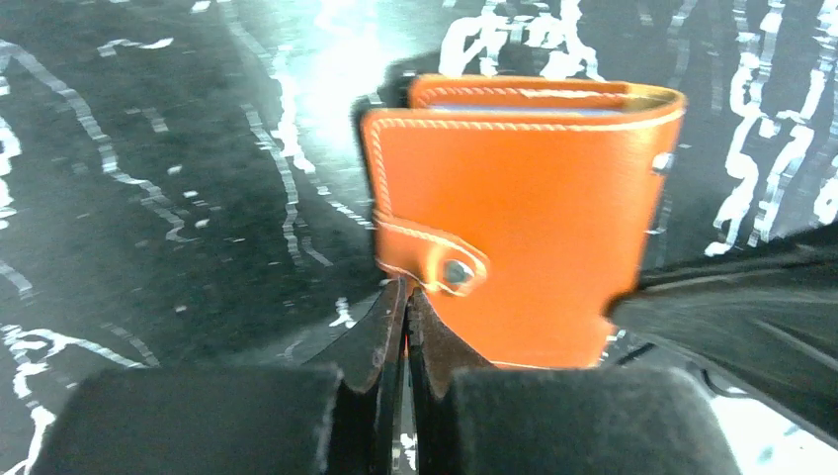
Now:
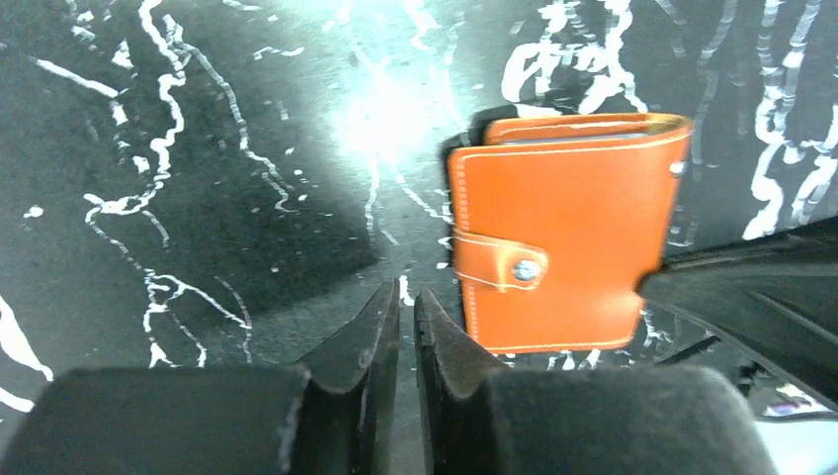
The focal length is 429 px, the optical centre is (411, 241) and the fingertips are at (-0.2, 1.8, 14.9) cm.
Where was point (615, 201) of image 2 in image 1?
[581, 196]
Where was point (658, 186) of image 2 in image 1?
[639, 182]
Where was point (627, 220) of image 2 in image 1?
[596, 220]
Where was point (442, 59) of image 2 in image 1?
[361, 44]
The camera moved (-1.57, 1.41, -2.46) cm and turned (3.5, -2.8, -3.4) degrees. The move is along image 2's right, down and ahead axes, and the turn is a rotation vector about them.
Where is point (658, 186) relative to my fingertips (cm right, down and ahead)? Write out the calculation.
Match in image 1: (639, 182)
Lens distortion: small
Corrected for the turn = (639, 182) rotated by (-3.5, 2.8, 3.4) degrees = (668, 222)
Shift in y = 222 − 186 = 36 px
Pixels from centre = 222 − 241 = -19 px
Depth = (focal length × move down − pixels from centre × move ahead) ÷ shift = (429 × 1.41 − (-19) × (-2.46)) ÷ 36 = (604.89 − 46.74) ÷ 36 = 558.15 ÷ 36 = 15.5 cm
Right of the camera = (x − centre x) × depth ÷ focal length = (658 − 411) × 15.5 ÷ 429 = 8.9 cm
Down from the camera = (y − centre y) × depth ÷ focal length = (186 − 241) × 15.5 ÷ 429 = -2.0 cm
Offset = (right, down, depth) − fingertips = (8.9, -2.0, 15.5) − (-0.2, 1.8, 14.9) = (9.1, -3.8, 0.6) cm
Between the fingers? no
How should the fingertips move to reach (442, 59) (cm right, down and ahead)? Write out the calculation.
Match in image 1: (361, 44)
Lens distortion: small
Corrected for the turn = (361, 44) rotated by (-3.5, 2.8, 3.4) degrees = (394, 74)
Shift in x = 394 − 442 = -48 px
Pixels from centre = 394 − 411 = -17 px
Depth = (focal length × move right − pixels from centre × move ahead) ÷ shift = (429 × (-1.57) − (-17) × (-2.46)) ÷ (-48) = (-673.53 − 41.82) ÷ (-48) = -715.35 ÷ (-48) = 14.9 cm
Right of the camera = (x − centre x) × depth ÷ focal length = (442 − 411) × 14.9 ÷ 429 = 1.1 cm
Down from the camera = (y − centre y) × depth ÷ focal length = (59 − 241) × 14.9 ÷ 429 = -6.3 cm
Offset = (right, down, depth) − fingertips = (1.1, -6.3, 14.9) − (-0.2, 1.8, 14.9) = (1.3, -8.1, 0.0) cm
Between the fingers? no
